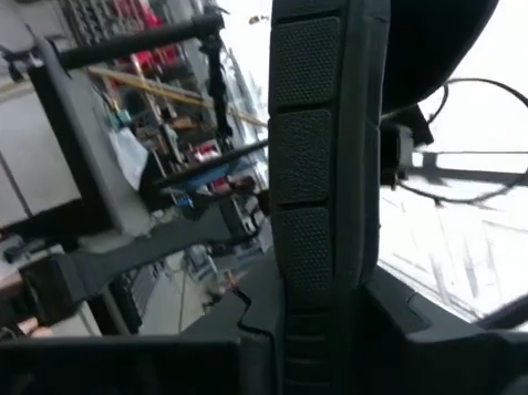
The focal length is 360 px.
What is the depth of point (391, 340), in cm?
7.0
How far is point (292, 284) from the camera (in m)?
0.09
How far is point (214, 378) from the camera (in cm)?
3.7
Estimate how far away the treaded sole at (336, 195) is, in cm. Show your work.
True size ~ 2.6 cm
Edges: (271, 192), (377, 197)
Size in the image = sqrt((377 - 271)**2 + (197 - 192)**2) = 106 px
Depth = focal length * true size / size in the image = 360 * 2.6 / 106 = 8.8 cm
